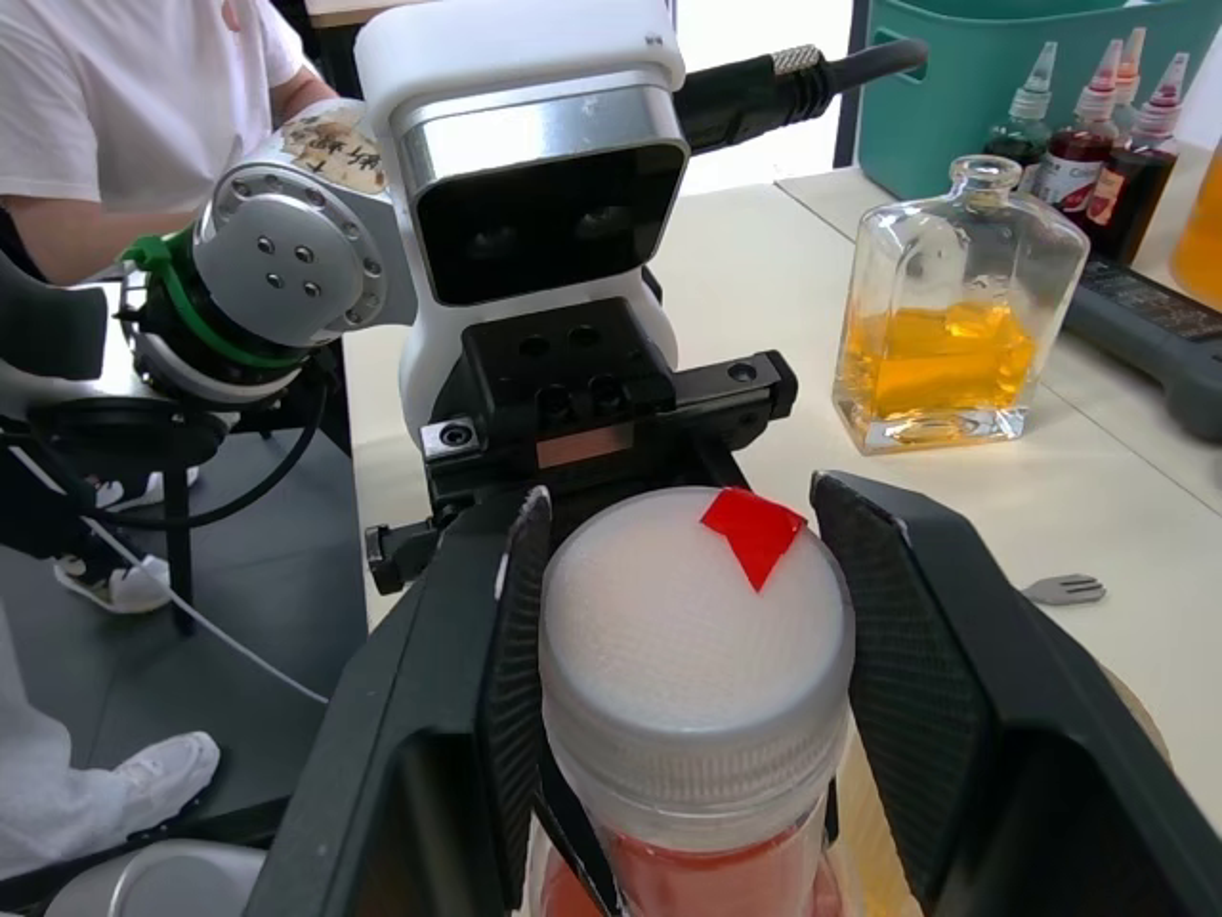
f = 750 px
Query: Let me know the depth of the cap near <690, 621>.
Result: From the viewpoint of this photo, the cap near <690, 621> is 8.1 cm away.
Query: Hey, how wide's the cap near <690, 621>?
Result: Width-wise, the cap near <690, 621> comes in at 3.3 cm.
